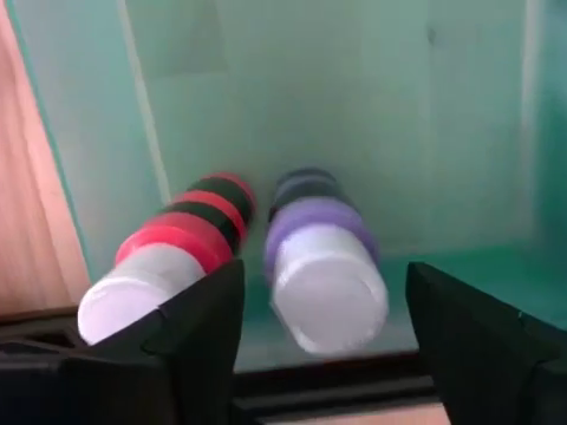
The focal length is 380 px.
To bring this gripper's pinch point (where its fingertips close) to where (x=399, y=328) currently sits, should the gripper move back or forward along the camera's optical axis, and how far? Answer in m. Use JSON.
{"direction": "forward", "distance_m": 0.071}

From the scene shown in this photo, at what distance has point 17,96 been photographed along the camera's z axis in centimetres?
17.3

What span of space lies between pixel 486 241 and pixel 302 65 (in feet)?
0.411

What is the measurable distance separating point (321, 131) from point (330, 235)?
0.089 metres

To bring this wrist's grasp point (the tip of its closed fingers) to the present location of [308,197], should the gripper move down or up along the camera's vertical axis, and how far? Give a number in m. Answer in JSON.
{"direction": "up", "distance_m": 0.025}

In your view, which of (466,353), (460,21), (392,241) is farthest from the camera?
(392,241)

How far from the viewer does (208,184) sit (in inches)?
6.29

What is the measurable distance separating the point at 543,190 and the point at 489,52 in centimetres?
6.8

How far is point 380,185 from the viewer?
18.5 centimetres

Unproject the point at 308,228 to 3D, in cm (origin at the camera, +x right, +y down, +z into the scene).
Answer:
(0.7, 0.4, 10.6)

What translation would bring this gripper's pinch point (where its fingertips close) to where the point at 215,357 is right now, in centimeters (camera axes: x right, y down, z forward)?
(-2.6, 1.0, -2.9)

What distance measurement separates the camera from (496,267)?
182mm

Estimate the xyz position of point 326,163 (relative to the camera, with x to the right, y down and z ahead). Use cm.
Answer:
(2.1, -2.3, 18.2)

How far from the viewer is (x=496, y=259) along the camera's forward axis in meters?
0.187

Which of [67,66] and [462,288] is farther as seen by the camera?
[67,66]

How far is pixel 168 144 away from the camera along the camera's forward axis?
180 millimetres

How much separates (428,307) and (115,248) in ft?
0.528

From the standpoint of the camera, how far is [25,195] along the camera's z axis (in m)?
0.187

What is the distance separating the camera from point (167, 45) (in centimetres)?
16.7

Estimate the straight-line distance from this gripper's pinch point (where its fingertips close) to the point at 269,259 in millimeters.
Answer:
17

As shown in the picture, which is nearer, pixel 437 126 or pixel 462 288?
pixel 462 288

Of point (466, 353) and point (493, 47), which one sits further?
point (493, 47)

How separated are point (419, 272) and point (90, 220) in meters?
0.163

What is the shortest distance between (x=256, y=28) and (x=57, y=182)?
0.119 meters

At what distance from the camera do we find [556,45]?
155 mm

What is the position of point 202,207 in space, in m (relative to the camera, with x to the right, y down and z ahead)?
(-0.028, -0.002, 0.132)

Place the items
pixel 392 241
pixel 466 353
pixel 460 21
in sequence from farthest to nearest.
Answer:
1. pixel 392 241
2. pixel 460 21
3. pixel 466 353
